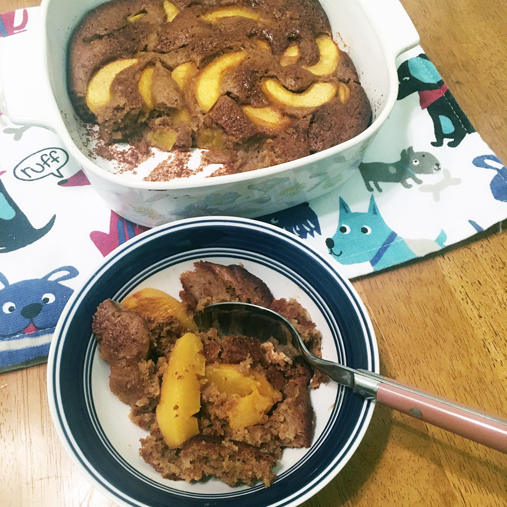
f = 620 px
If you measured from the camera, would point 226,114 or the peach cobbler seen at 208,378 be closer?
peach cobbler seen at 208,378
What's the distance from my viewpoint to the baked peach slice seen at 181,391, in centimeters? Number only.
29.0
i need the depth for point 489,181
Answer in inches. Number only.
15.0
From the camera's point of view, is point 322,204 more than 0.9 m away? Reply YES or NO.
NO.
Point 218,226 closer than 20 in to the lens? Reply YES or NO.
YES.
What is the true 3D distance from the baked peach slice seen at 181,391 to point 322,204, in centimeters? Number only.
15.0
